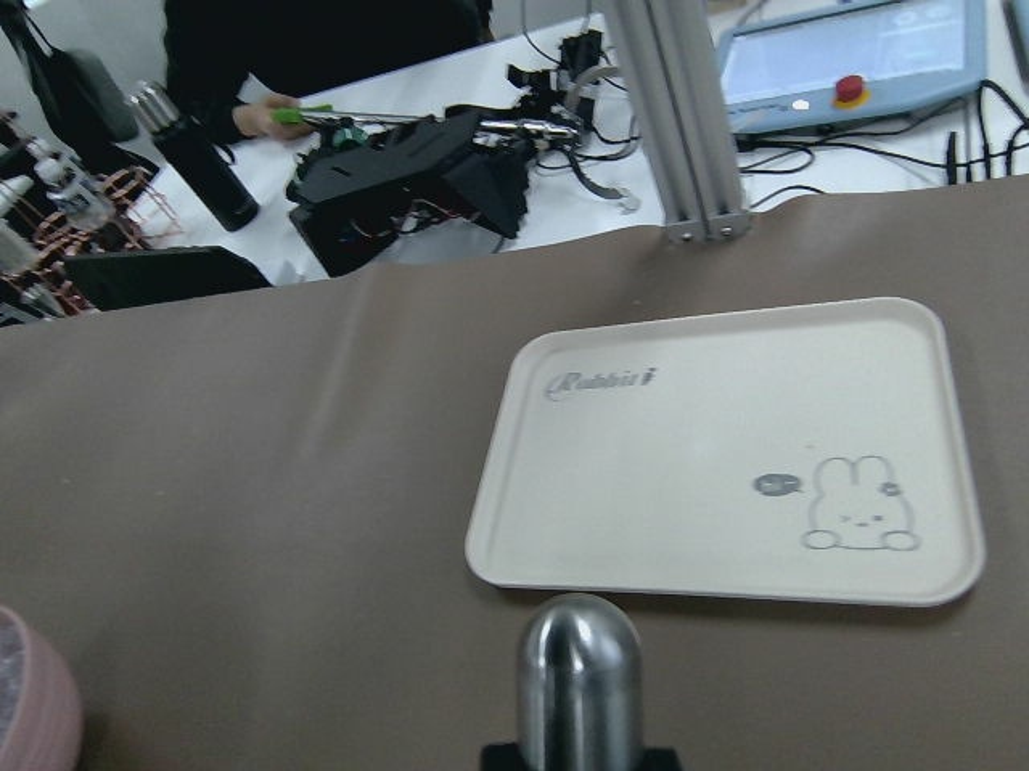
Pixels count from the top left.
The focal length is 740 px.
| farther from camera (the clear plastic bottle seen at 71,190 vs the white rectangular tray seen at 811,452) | The clear plastic bottle. |
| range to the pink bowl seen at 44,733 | 46.4 cm. |
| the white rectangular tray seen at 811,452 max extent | 31.2 cm. |
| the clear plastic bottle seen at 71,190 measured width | 6.4 cm. |
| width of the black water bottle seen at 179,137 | 7.0 cm. |
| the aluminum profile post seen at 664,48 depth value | 50.7 cm. |
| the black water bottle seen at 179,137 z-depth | 111.4 cm. |
